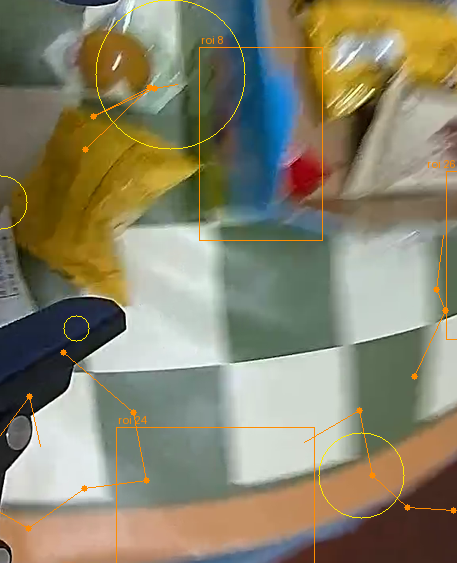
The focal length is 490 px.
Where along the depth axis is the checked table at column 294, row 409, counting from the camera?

Somewhere near 0.287 meters.

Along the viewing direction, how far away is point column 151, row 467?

Approximately 0.267 meters.

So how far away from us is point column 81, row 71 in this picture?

I'd say 0.246 meters.

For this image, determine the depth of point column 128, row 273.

Depth: 0.262 meters.

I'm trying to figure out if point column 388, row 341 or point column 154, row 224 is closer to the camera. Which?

The nearer one is point column 154, row 224.

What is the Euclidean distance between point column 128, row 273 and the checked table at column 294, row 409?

Somewhere around 0.124 meters.

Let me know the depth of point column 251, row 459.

Around 0.280 meters.

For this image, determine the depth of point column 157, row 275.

Roughly 0.266 meters.

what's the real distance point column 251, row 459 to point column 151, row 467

Roughly 0.057 meters in a straight line.

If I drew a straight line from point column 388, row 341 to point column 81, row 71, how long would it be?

Close to 0.246 meters.

